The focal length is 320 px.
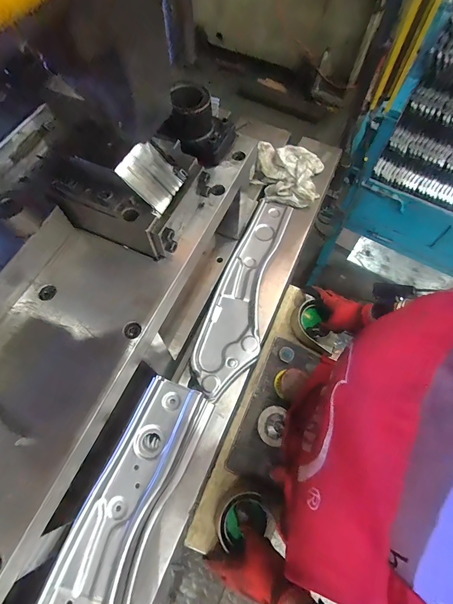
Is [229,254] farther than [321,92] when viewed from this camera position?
No

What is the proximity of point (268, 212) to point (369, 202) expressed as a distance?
44.5 cm

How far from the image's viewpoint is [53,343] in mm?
446

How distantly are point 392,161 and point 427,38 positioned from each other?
34.0 centimetres

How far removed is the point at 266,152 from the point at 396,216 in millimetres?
504

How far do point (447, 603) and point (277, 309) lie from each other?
51.4cm

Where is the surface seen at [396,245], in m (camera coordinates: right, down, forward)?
(0.589, -0.195, 1.080)

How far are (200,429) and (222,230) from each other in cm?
38.3

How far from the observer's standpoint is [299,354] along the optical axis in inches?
24.71

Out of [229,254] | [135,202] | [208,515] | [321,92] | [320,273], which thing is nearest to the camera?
[135,202]

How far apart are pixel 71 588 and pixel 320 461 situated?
1.141 ft

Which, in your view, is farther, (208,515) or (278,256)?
(278,256)

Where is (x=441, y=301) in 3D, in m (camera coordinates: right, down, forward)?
(0.175, 0.000, 0.253)

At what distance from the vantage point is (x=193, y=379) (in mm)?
559

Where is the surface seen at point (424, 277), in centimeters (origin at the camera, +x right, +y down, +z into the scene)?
(99.5, -12.3, 156.5)

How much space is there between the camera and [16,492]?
0.375 meters

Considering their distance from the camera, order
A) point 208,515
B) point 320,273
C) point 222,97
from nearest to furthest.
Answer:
1. point 208,515
2. point 320,273
3. point 222,97

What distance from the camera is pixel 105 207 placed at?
0.382 metres

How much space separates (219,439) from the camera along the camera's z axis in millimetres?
554

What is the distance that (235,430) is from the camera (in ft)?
1.881

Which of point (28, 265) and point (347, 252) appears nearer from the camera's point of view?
point (28, 265)

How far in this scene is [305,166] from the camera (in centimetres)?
71.4

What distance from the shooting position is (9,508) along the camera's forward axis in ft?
1.197
